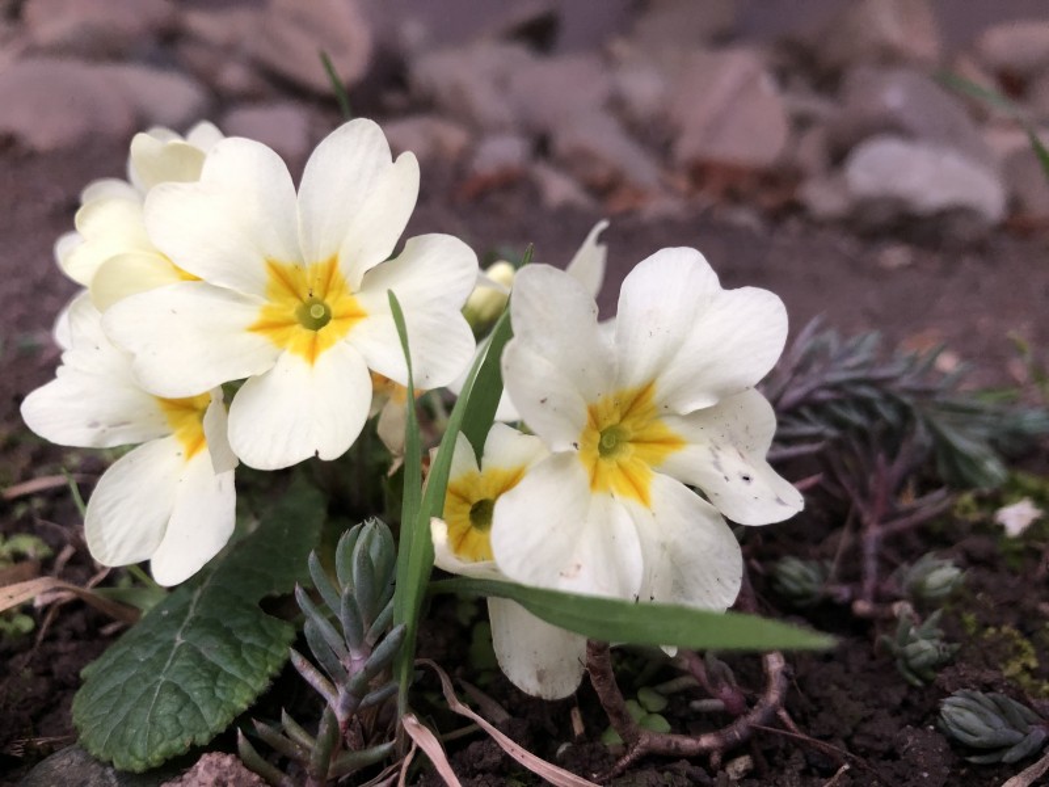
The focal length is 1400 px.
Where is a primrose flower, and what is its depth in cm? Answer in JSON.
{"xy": [296, 293], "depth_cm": 14.3}
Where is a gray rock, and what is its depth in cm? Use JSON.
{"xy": [904, 112], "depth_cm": 42.5}
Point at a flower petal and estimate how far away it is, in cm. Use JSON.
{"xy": [190, 337], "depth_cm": 13.4}
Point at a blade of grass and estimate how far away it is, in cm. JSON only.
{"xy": [647, 621], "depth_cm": 12.0}
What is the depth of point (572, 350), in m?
0.129
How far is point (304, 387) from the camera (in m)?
0.134
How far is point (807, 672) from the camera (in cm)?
16.0
